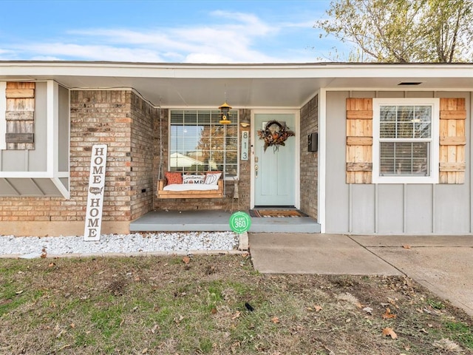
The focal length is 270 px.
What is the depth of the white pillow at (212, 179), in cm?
538.7
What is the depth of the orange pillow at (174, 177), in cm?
533.2
